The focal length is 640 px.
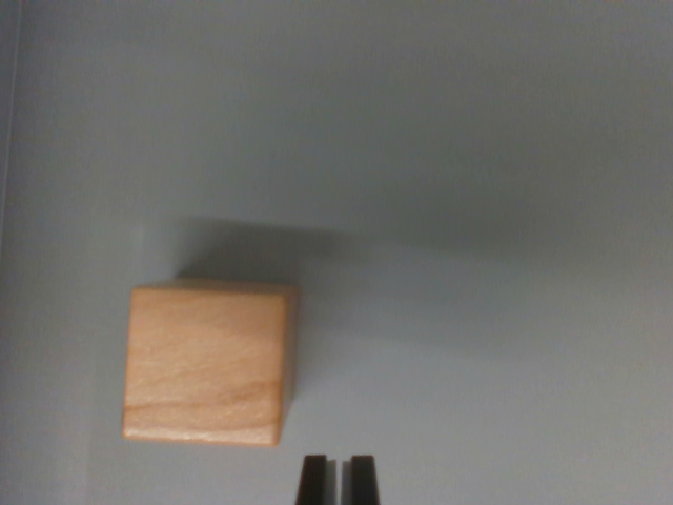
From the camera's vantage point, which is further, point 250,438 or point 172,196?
point 172,196

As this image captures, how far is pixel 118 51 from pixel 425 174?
111 millimetres

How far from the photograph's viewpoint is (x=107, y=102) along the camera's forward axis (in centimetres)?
21.8

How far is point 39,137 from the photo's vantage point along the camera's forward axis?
8.61 inches

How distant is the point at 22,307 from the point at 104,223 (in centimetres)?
4.0

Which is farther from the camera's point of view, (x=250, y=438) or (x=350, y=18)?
(x=350, y=18)

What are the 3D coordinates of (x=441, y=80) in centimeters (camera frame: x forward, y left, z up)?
(21.9, -3.4, 6.1)

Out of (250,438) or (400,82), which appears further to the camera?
(400,82)

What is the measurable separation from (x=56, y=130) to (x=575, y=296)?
185 mm

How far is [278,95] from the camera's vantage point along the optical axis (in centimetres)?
21.8

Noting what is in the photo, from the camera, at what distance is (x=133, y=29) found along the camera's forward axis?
0.713 ft

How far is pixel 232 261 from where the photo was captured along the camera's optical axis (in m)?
0.22

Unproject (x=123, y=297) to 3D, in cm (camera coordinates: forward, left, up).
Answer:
(22.1, 7.4, -1.3)

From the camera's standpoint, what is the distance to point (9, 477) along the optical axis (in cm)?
22.3

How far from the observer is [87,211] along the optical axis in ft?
0.72

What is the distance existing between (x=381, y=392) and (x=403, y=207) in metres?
0.06

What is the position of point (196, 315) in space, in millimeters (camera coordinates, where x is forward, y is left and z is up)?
(179, 40, -15)

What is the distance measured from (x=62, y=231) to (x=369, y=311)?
10.8 centimetres

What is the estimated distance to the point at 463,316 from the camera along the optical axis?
22.1 centimetres

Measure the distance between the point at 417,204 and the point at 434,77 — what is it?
0.142 feet

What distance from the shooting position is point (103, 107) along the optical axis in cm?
21.8
